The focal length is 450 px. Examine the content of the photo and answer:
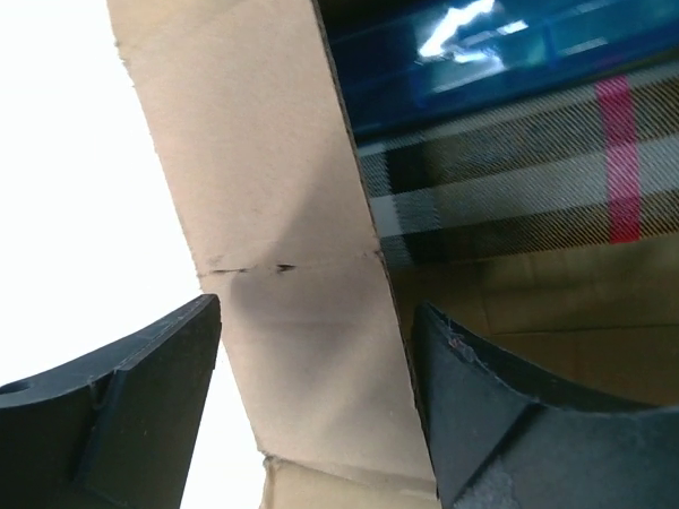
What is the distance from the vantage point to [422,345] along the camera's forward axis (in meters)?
0.13

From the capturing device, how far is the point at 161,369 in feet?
0.32

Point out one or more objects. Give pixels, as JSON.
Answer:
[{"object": "plaid cylinder", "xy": [513, 184]}]

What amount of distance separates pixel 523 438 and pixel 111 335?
38.8 cm

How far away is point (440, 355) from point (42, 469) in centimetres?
8.2

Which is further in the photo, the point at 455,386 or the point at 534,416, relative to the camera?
the point at 455,386

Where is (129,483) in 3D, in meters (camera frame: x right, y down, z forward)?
(-0.040, 0.043, 0.082)

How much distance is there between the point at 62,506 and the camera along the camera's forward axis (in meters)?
0.07

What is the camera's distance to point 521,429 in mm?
63

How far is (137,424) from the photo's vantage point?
3.37 inches

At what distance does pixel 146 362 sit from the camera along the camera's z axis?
0.09 metres

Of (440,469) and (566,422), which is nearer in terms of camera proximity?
(566,422)

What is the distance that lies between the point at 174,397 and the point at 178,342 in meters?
0.01

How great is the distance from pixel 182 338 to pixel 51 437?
5.1 centimetres

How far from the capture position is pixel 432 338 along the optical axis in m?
0.12

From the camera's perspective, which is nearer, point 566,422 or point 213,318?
point 566,422

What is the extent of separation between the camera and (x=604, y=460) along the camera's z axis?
0.05 m

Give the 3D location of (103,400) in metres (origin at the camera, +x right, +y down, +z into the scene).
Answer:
(-0.040, 0.025, 0.073)
